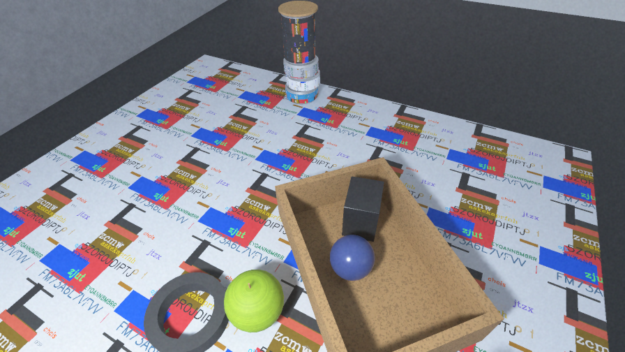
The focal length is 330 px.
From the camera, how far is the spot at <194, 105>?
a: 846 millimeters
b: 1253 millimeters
a

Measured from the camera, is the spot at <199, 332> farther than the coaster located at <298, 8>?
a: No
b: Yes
a

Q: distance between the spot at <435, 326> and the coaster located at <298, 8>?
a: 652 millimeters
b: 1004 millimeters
a

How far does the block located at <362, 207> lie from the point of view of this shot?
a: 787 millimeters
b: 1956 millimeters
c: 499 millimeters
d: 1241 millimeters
c

